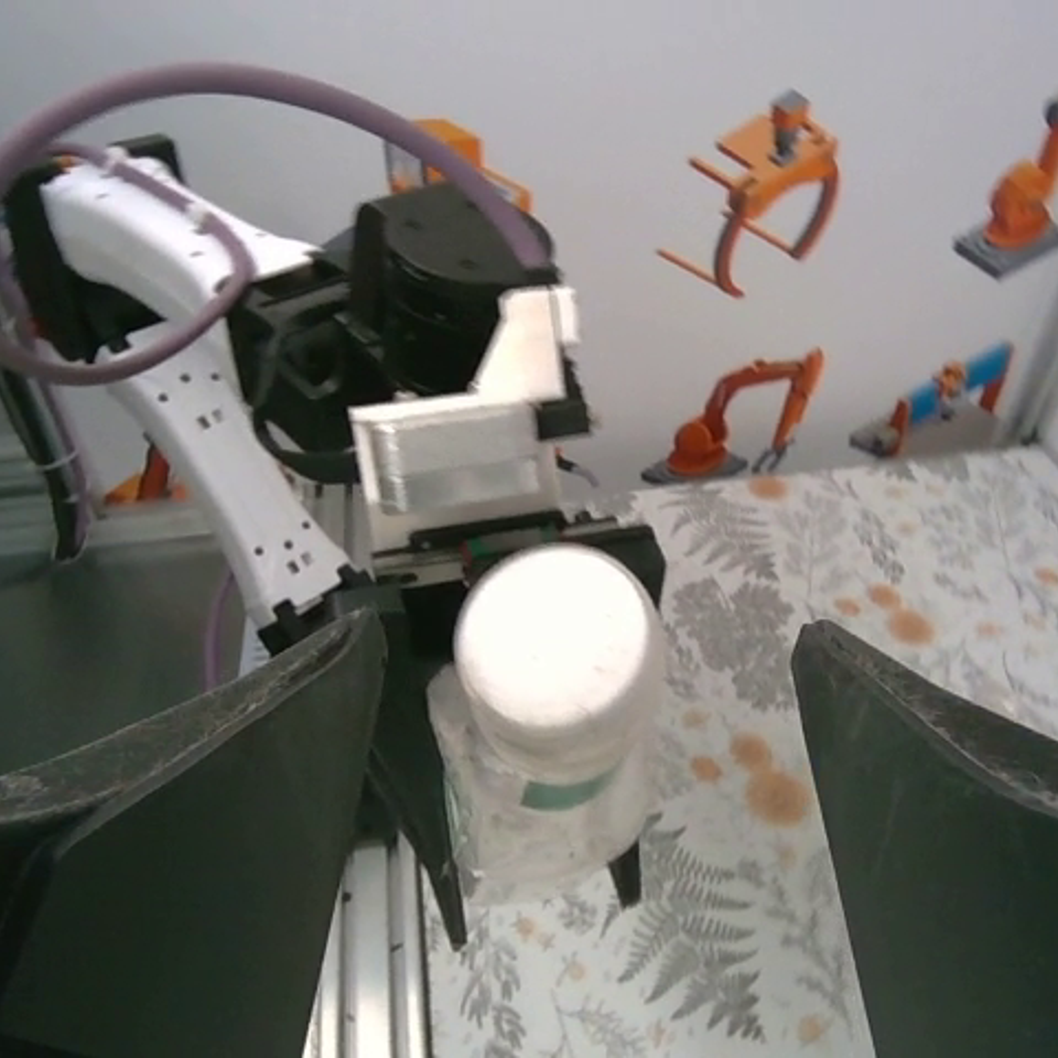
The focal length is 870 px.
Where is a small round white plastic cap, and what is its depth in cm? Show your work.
Position in the image: (558, 638)
Endpoints: (526, 552), (602, 773)
Size in the image = √((602 - 526)² + (773 - 552)²) = 234 px
True size ≈ 4.8 cm
Depth = focal length × true size / size in the image = 870 × 4.8 / 234 = 17.8 cm
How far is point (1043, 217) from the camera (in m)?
0.86
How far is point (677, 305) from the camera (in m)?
0.84
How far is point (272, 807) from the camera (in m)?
0.10
